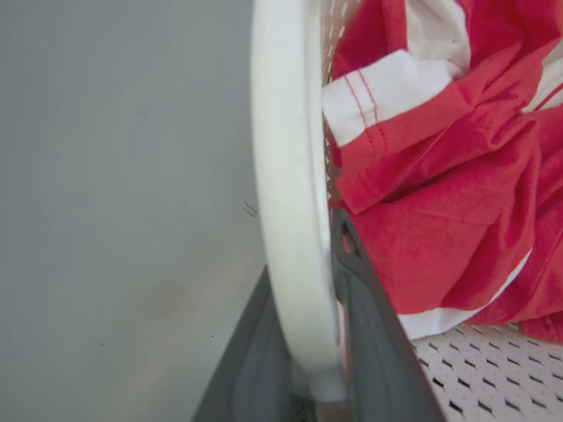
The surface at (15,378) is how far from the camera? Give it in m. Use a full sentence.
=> The surface at (15,378) sits 0.227 metres from the camera.
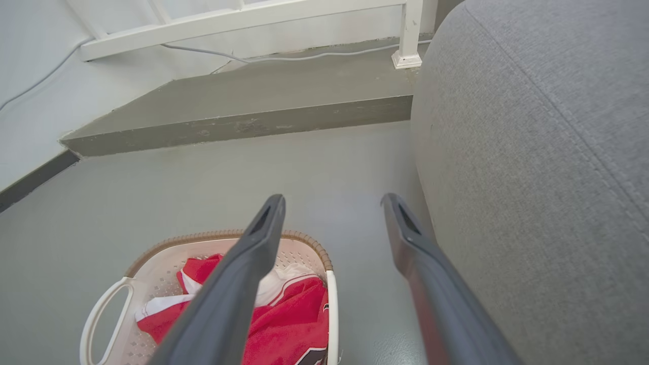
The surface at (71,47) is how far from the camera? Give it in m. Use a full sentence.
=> The surface at (71,47) sits 0.587 metres from the camera.
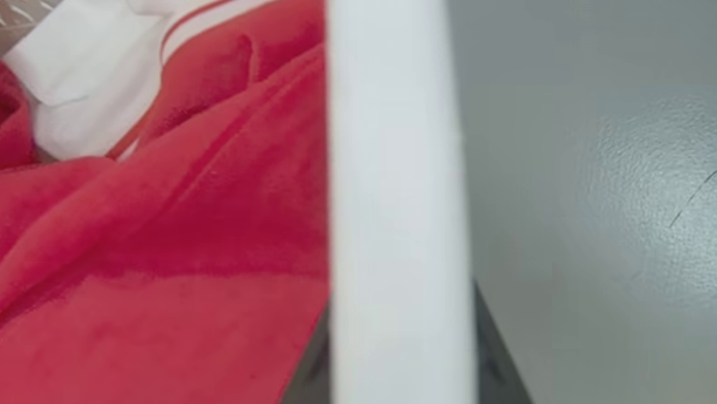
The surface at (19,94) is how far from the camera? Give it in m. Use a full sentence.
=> The surface at (19,94) sits 0.213 metres from the camera.
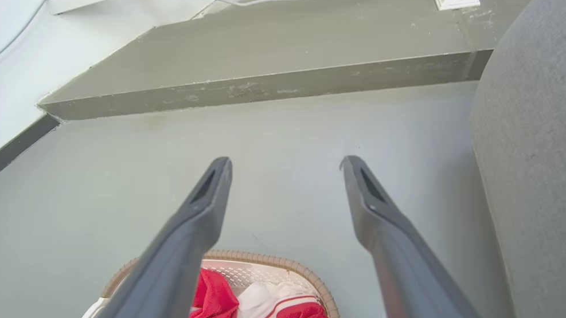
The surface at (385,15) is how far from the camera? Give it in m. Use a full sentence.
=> The surface at (385,15) sits 0.537 metres from the camera.
